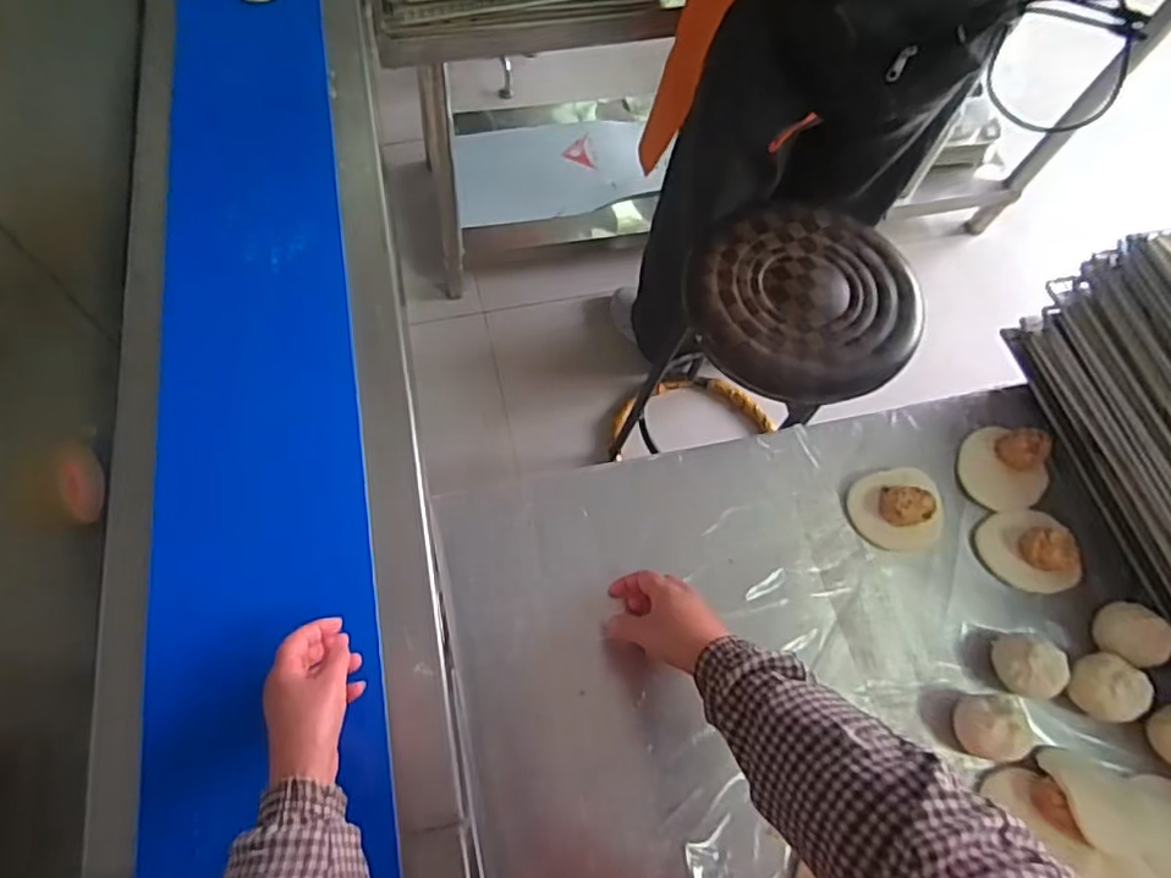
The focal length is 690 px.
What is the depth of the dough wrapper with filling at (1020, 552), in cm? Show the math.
Edges: (973, 551), (1081, 551)
Real size ~ 10.2 cm
Apparent size = 1081 - 973 = 108 px
Depth = focal length * real size / apparent size = 690 * 10.2 / 108 = 65.2 cm
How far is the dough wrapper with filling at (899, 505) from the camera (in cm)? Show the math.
Edges: (843, 507), (943, 507)
Real size ~ 9.6 cm
Apparent size = 943 - 843 = 100 px
Depth = focal length * real size / apparent size = 690 * 9.6 / 100 = 66.2 cm
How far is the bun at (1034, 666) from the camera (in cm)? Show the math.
Edges: (990, 665), (1070, 665)
Real size ~ 6.9 cm
Apparent size = 1070 - 990 = 80 px
Depth = focal length * real size / apparent size = 690 * 6.9 / 80 = 59.5 cm
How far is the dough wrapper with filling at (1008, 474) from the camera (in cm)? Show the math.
Edges: (954, 469), (1049, 469)
Real size ~ 9.4 cm
Apparent size = 1049 - 954 = 95 px
Depth = focal length * real size / apparent size = 690 * 9.4 / 95 = 68.3 cm
